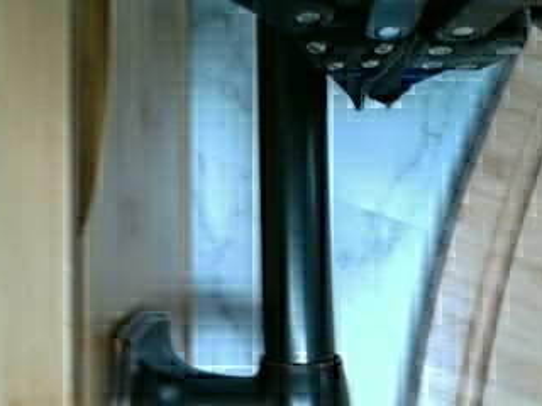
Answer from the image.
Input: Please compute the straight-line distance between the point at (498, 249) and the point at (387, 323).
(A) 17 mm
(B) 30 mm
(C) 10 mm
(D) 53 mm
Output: D
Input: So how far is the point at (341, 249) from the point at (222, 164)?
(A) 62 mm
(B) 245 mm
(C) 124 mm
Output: A
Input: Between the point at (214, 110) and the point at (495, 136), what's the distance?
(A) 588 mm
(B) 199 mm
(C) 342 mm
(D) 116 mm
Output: D
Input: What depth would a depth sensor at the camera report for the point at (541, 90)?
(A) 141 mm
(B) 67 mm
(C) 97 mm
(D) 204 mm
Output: D
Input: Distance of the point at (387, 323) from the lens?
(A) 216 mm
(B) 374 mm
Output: A
